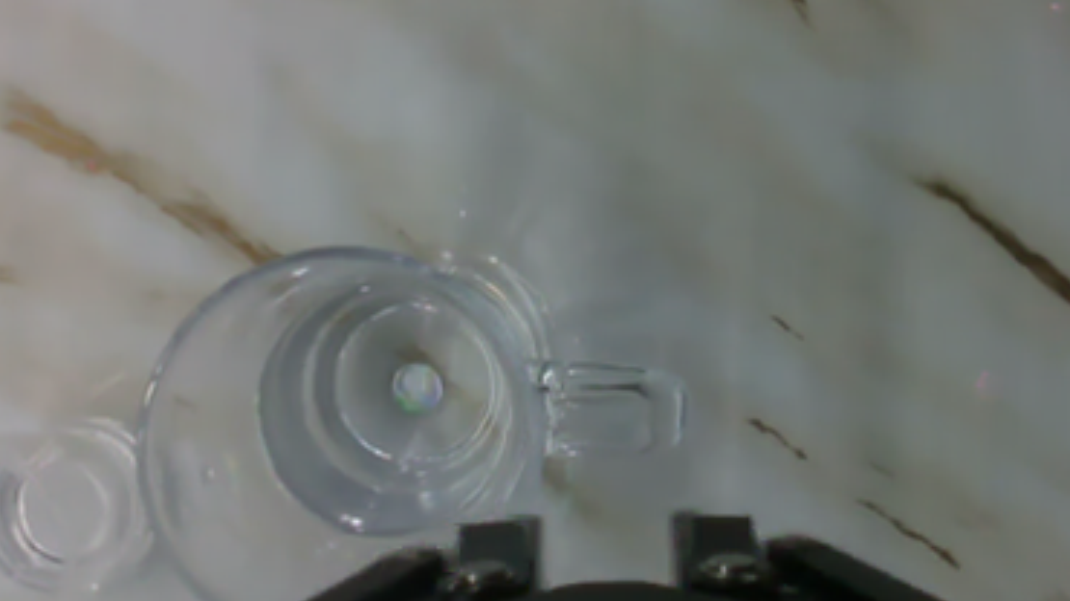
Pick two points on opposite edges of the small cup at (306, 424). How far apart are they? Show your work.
Real span: about 13.9 cm
Edge pixels: (145, 493), (541, 324)
Span in pixels = sqrt((541 - 145)^2 + (493 - 324)^2) = 431 px
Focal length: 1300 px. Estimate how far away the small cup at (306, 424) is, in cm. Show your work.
Distance = focal length * real span / span in pixels = 1300 * 13.9 / 431 = 41.9 cm
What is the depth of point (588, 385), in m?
0.426
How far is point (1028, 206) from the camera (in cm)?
42.9
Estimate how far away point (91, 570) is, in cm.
42.3
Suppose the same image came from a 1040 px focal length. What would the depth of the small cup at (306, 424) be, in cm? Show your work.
Distance = focal length * real span / span in pixels = 1040 * 13.9 / 431 = 33.5 cm
